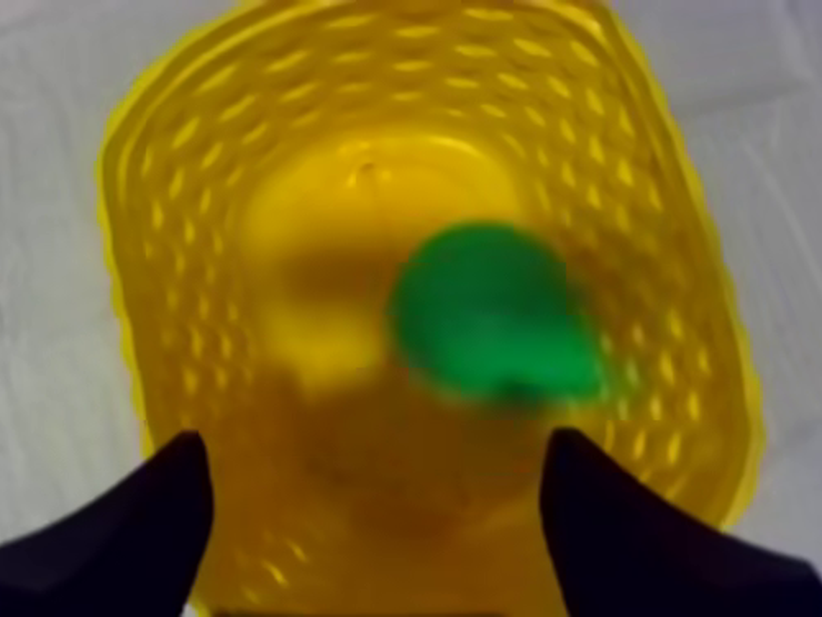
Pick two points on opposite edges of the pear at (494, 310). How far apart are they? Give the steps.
Real size ≈ 8.4 cm
Edges: (485, 220), (505, 407)
Size in pixels = √((505 − 485)² + (407 − 220)²) = 188 px
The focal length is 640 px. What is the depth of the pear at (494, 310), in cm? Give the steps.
Distance from the camera = focal length × real size ÷ size in pixels = 640 × 8.4 ÷ 188 = 28.6 cm
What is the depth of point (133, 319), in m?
0.178
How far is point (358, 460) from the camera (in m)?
0.267
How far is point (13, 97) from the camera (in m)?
0.289
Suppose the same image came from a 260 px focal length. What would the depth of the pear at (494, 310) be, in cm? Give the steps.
Distance from the camera = focal length × real size ÷ size in pixels = 260 × 8.4 ÷ 188 = 11.6 cm
